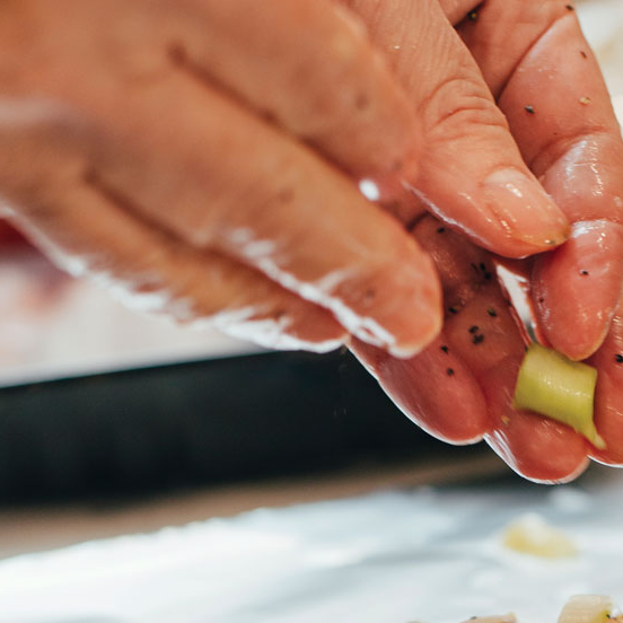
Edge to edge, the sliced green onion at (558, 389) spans 1.3 cm.
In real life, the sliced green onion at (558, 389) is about 2.1 cm long.
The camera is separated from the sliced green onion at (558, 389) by 39.0 cm.
